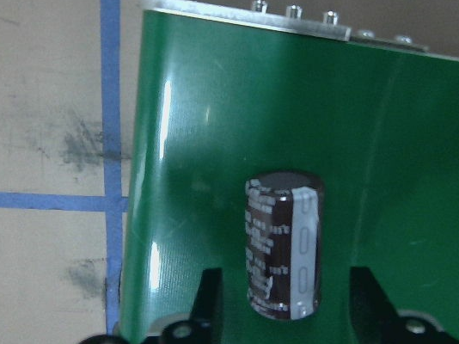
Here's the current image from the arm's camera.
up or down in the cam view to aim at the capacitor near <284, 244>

Up

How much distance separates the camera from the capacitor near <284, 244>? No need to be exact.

Approx. 6 inches

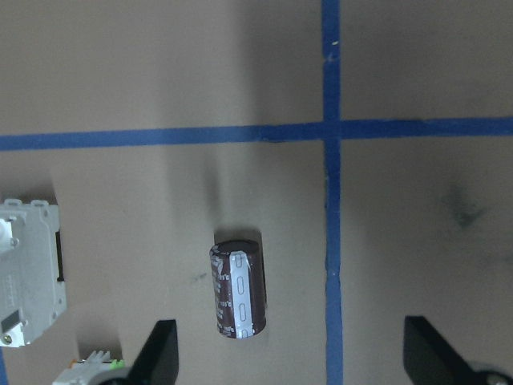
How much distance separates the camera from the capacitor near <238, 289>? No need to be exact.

Approx. 8 inches

